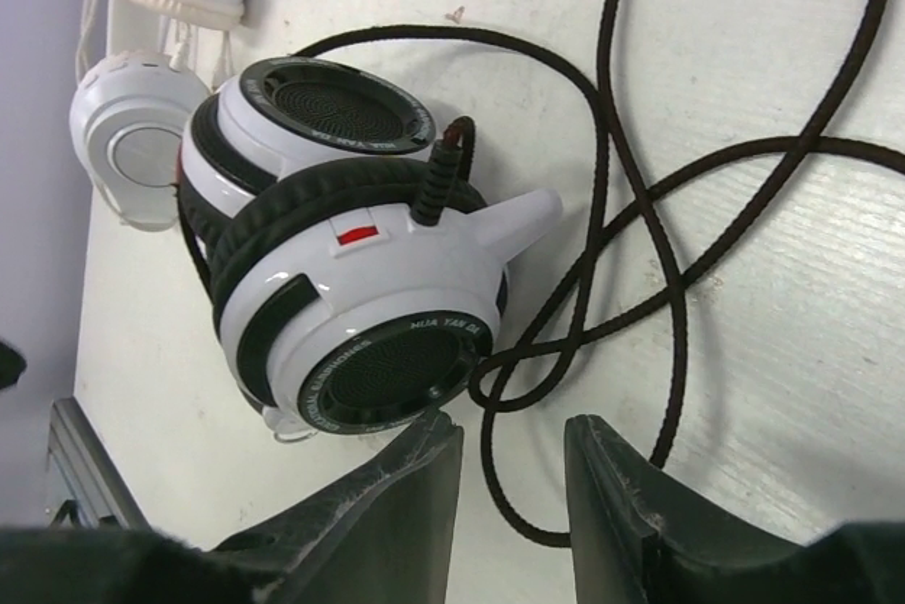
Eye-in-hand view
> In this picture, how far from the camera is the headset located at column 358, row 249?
Its depth is about 17.3 cm.
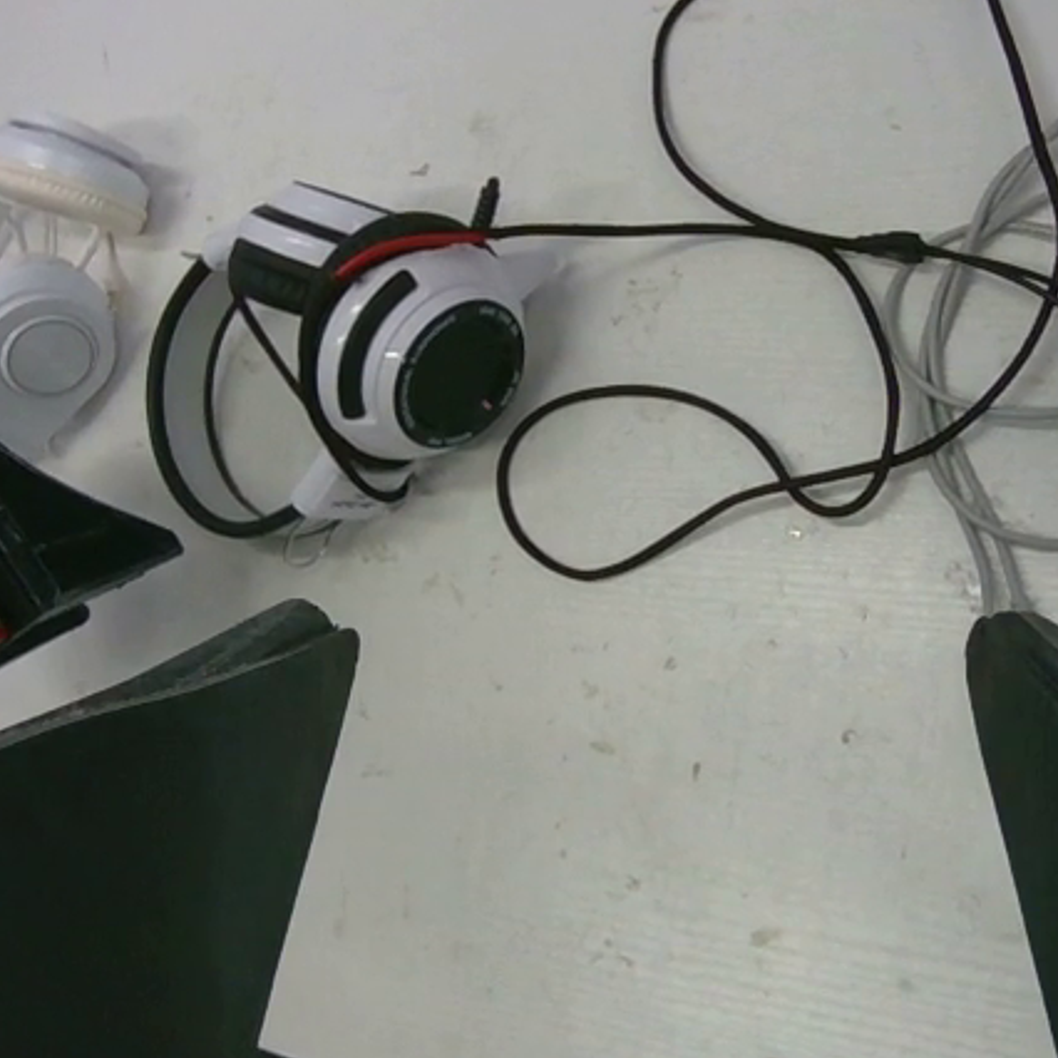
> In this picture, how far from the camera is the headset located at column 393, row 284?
Its depth is about 41.5 cm.
